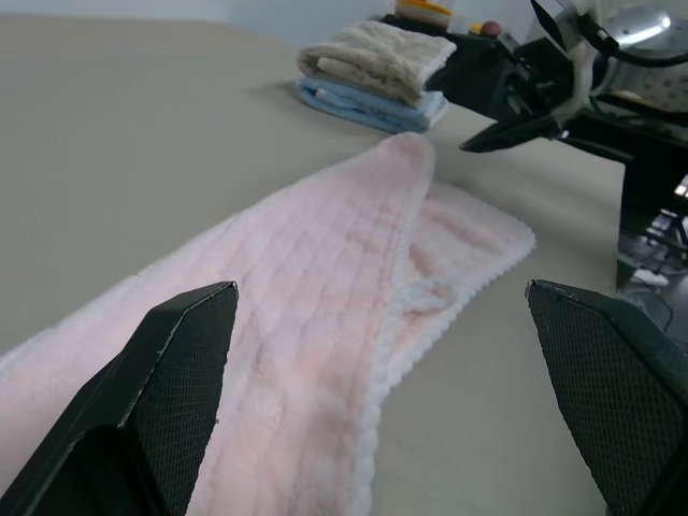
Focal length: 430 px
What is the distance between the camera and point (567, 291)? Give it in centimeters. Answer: 8.6 cm
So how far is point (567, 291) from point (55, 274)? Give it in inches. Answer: 8.0 in
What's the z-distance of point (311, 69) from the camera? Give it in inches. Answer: 19.5 in
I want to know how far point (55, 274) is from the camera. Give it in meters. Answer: 0.189 m
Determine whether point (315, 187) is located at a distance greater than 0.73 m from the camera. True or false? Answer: False
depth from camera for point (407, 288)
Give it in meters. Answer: 0.227 m
